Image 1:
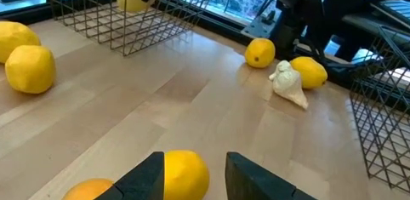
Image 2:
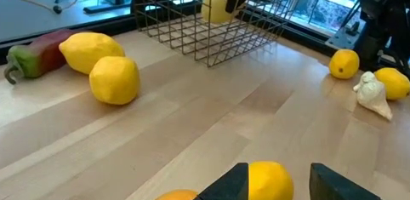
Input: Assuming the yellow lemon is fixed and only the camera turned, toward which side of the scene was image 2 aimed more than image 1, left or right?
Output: left
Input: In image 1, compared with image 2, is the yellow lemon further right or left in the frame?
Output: left
